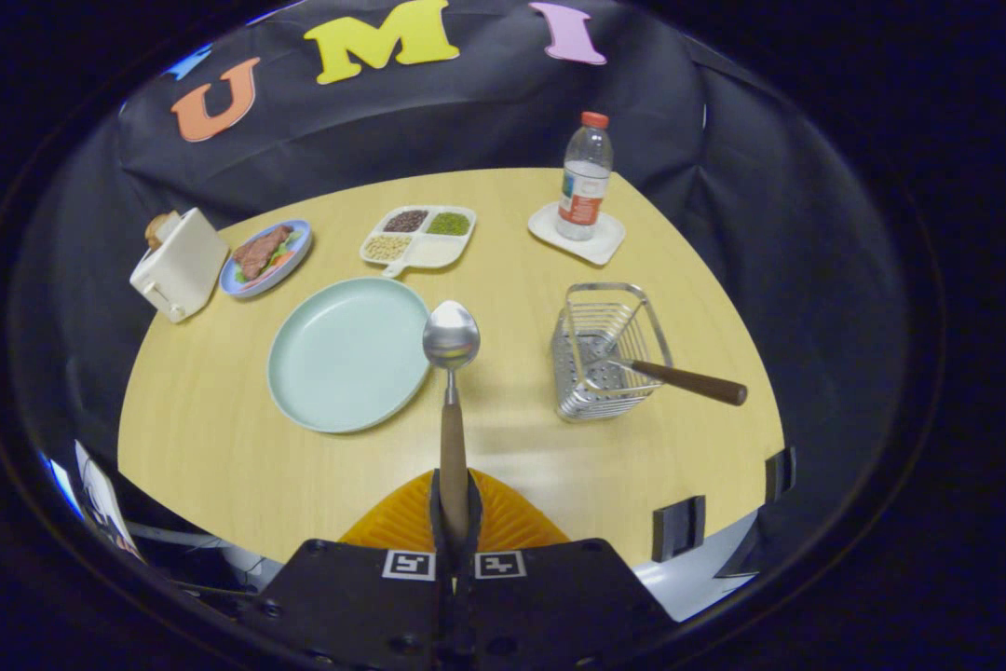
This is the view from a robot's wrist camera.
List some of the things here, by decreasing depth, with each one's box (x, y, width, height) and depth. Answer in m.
- blue oval plate: [219, 220, 94, 78]; 0.423 m
- white divided dish: [360, 205, 116, 73]; 0.404 m
- white divided dish: [528, 201, 98, 65]; 0.396 m
- light blue plate: [267, 277, 162, 155]; 0.322 m
- metal wire basket: [551, 282, 122, 140]; 0.281 m
- plastic bottle: [555, 111, 58, 129]; 0.266 m

